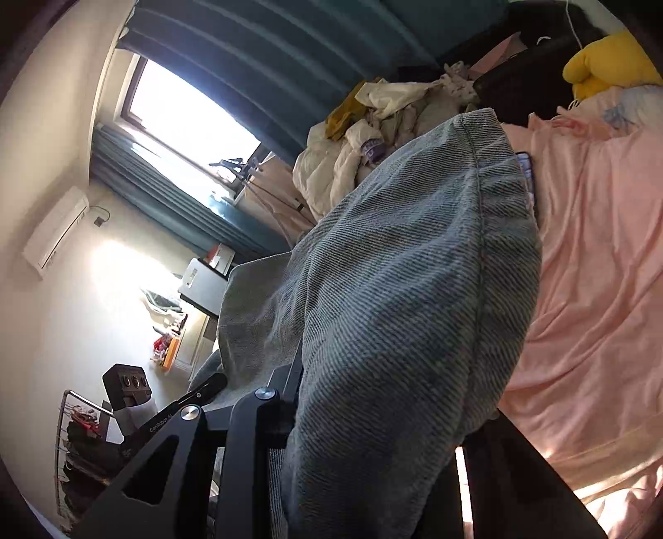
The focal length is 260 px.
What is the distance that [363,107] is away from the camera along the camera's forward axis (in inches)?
36.19

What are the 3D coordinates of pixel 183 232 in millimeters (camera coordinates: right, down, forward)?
(-1400, -421, 1986)

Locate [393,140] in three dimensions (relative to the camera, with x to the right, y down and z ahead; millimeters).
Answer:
(219, -539, 868)

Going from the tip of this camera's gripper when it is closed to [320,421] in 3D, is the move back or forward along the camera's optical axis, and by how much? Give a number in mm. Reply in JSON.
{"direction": "back", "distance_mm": 75}

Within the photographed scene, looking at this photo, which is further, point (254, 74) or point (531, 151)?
point (254, 74)

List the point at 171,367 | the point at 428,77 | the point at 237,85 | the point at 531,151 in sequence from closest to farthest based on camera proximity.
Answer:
the point at 531,151, the point at 428,77, the point at 237,85, the point at 171,367

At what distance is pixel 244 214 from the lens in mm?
1937

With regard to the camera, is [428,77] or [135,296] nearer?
[428,77]

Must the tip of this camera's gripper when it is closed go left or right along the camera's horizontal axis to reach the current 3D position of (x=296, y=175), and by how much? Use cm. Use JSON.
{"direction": "left", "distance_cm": 20.7}

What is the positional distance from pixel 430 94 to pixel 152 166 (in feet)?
6.36

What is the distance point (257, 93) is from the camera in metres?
1.13

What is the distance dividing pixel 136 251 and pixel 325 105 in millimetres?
1919

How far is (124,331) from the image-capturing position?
4.640ft

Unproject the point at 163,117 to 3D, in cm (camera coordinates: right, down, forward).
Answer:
(-134.3, -125.2, 131.7)

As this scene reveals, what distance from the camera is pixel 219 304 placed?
1596mm

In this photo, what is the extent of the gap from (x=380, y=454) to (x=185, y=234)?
243.4 cm

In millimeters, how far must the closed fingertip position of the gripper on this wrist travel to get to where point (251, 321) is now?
89

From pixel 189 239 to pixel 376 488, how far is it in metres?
2.45

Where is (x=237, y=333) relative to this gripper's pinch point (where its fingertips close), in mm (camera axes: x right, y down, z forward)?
(-83, 8, 64)

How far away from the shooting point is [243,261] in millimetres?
2127

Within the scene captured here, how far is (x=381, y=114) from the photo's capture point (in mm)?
843

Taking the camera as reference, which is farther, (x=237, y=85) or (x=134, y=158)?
(x=134, y=158)

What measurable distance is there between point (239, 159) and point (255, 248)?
0.97 metres

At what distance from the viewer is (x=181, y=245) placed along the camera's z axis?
2072 mm

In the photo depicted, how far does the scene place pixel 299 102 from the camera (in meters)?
1.19

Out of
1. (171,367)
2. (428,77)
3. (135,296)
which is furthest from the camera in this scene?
(135,296)
